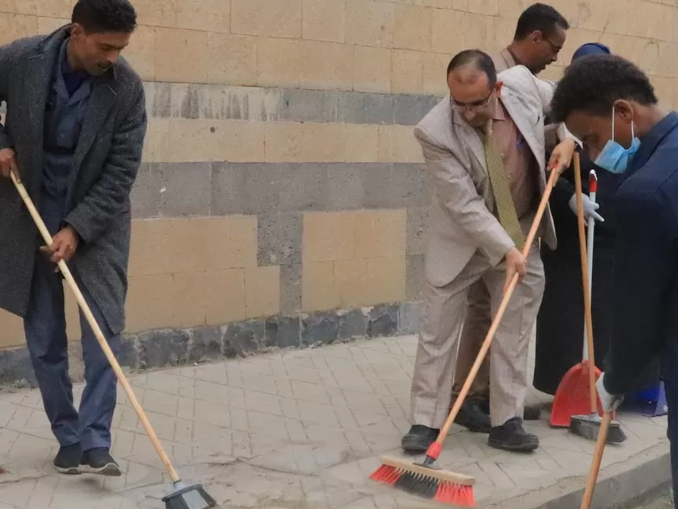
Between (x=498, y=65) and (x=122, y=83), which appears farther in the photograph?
(x=498, y=65)

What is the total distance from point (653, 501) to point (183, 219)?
2884 millimetres

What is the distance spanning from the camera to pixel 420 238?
855cm

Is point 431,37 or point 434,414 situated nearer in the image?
point 434,414

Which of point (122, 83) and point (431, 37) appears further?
point (431, 37)

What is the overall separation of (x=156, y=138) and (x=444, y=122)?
6.58 feet

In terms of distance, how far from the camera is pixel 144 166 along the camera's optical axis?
6.95m

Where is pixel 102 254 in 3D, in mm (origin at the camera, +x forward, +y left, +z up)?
(5076, 880, -3)

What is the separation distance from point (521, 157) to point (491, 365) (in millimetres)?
901

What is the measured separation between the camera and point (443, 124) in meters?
5.50

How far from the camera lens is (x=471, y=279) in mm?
5591

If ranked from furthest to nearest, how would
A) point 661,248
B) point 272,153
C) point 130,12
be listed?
1. point 272,153
2. point 130,12
3. point 661,248

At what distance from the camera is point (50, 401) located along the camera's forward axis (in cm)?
513

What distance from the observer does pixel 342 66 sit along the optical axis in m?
7.91

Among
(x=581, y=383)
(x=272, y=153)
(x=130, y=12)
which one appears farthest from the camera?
(x=272, y=153)

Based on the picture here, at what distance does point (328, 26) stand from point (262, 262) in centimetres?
142

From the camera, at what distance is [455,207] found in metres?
5.42

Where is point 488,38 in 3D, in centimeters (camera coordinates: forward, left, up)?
(881, -98, 141)

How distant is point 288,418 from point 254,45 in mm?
2270

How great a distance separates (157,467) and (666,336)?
107 inches

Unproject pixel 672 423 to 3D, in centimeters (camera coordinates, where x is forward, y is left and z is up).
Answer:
(317, -80, -40)

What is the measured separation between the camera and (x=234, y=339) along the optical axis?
743 centimetres

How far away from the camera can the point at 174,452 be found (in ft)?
18.1
